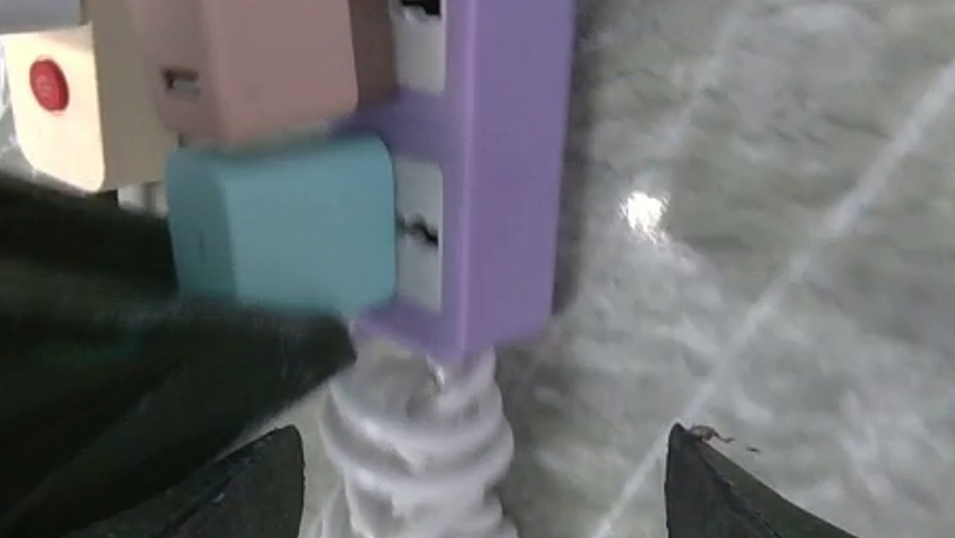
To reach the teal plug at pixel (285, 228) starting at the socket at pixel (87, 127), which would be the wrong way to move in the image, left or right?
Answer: left
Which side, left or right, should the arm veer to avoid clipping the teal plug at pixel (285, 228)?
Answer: right
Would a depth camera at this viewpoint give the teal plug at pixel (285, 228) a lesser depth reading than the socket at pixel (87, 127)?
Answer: yes
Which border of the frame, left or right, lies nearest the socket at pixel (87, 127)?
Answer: left
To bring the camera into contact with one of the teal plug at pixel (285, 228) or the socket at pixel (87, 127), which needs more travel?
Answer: the socket
